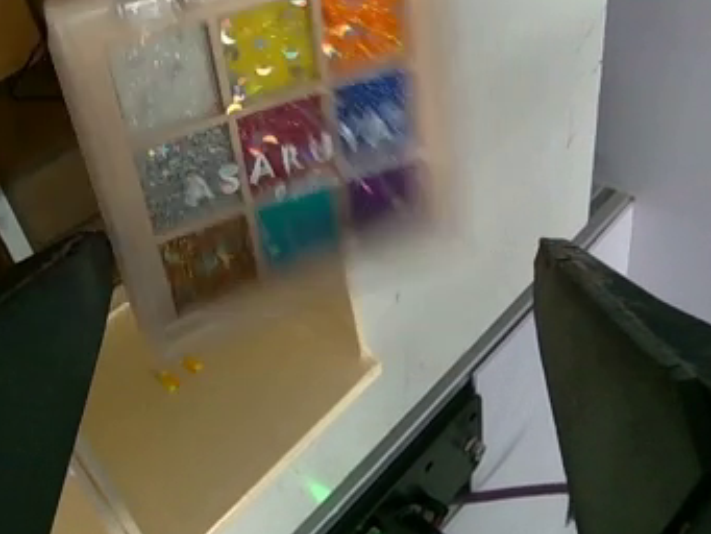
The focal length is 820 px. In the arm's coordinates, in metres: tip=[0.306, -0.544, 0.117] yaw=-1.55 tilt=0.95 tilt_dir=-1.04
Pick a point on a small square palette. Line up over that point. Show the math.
Small square palette: pixel (249, 99)
Going straight down, the gripper lands at: (257, 223)
Error right in the picture ≈ 0.002 m
Error up in the picture ≈ 0.025 m
Picture right, in the arm's axes = (cos(yaw), sin(yaw)) = (cos(-1.55), sin(-1.55)) = (0.021, -1.000)
Picture up, in the arm's axes = (-sin(yaw), cos(yaw)) = (1.000, 0.021)
Move = error right × picture right + error up × picture up = 0.002 × (0.021, -1.000) + 0.025 × (1.000, 0.021) = (0.025, -0.001) m
Target = tip + move = (0.306, -0.544) + (0.025, -0.001) = (0.331, -0.545) m
Distance to move = √(0.025² + (-0.001)²) = 0.025 m
Lined up to begin with (within 0.02 m)? 0.025 ≥ 0.02, so no
